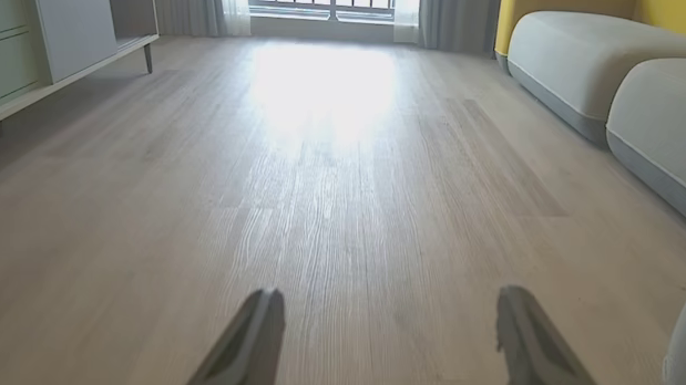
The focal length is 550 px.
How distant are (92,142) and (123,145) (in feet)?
0.35

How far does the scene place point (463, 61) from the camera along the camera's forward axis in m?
3.11

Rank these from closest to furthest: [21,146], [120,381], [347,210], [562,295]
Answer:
[120,381]
[562,295]
[347,210]
[21,146]

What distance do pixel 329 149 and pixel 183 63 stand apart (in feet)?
4.34

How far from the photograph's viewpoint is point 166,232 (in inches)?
48.24

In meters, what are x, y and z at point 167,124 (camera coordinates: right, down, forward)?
(-0.577, -0.223, 1.909)

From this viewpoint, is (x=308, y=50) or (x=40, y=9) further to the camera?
(x=308, y=50)

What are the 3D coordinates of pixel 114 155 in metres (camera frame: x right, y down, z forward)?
(-0.642, -0.102, 1.634)

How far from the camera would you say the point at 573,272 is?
3.577ft

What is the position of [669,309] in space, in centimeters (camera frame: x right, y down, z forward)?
(63.2, 22.5, 97.9)

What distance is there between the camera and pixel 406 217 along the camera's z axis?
1305 millimetres

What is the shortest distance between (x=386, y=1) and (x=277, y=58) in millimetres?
998

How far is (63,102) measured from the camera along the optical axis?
2.11 meters

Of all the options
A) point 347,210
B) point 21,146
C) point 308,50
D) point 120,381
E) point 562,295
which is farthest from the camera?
point 308,50

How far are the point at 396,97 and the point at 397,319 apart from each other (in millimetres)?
1519

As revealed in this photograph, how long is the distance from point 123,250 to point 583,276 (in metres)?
0.94

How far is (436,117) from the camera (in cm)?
207.2

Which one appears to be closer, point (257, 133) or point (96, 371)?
point (96, 371)

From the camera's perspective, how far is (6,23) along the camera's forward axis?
4.754 feet

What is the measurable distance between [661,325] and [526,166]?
77.8cm

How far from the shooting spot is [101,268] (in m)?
1.09

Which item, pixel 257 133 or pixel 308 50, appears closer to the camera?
pixel 257 133

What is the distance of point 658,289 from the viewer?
1.04 metres
